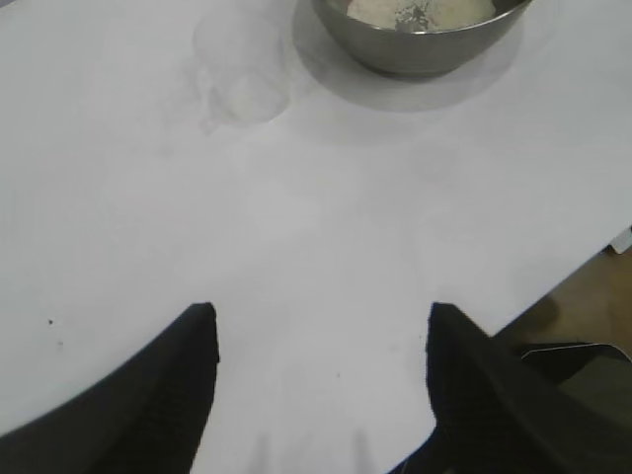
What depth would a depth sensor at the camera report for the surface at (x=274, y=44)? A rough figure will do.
19 inches
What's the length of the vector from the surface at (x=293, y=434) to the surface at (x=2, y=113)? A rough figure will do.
15 inches
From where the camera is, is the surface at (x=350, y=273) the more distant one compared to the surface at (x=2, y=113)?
No
